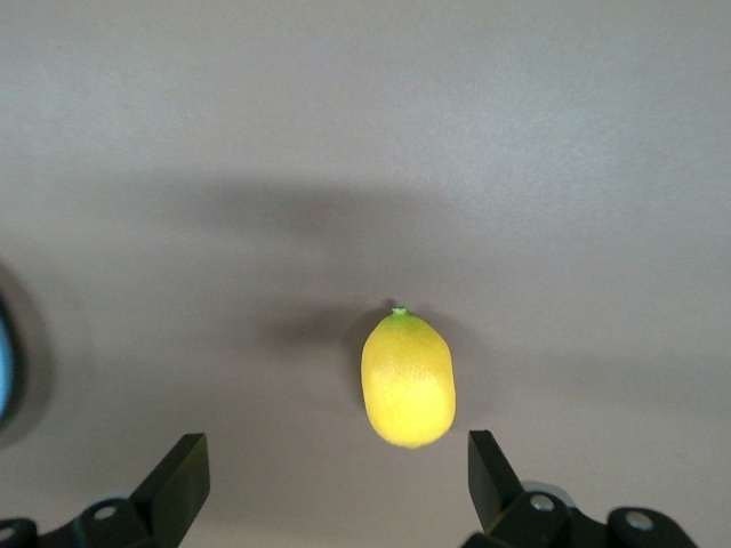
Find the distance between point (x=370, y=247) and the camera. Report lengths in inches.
11.8 inches
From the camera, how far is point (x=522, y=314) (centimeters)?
29.7 centimeters
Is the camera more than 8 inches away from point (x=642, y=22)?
yes
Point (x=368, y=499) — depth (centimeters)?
34.3 centimeters
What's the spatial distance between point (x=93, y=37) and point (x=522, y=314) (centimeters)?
34.2 centimeters
